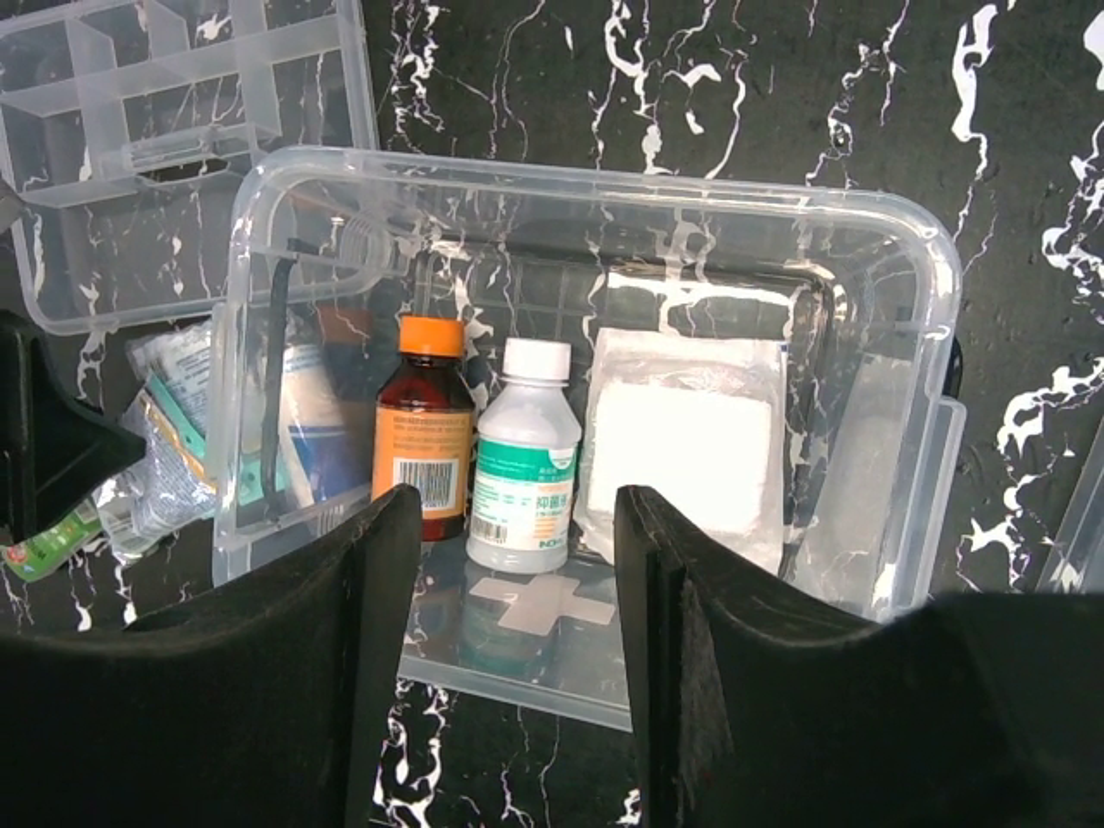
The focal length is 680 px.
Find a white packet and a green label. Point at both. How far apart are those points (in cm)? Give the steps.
White packet: pixel (683, 413), depth ~ 29.0 cm
Green label: pixel (526, 464), depth ~ 28.3 cm
Offset in the image plane ~ 7.0 cm
Depth offset = 29.0 - 28.3 = 0.7 cm
Total distance = sqrt(offset in the image plane**2 + depth offset**2) = sqrt(7.0**2 + 0.7**2) = 7.0 cm
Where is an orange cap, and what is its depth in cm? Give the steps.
Location: (432, 337)
Edges: (401, 334), (463, 339)
Size in the image = sqrt((463 - 401)**2 + (339 - 334)**2) = 62 px
Actual size ~ 2.7 cm
Depth = focal length * actual size / size in the image = 680 * 2.7 / 62 = 29.6 cm
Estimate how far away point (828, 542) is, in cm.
29.9
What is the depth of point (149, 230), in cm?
35.9
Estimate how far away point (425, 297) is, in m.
0.332
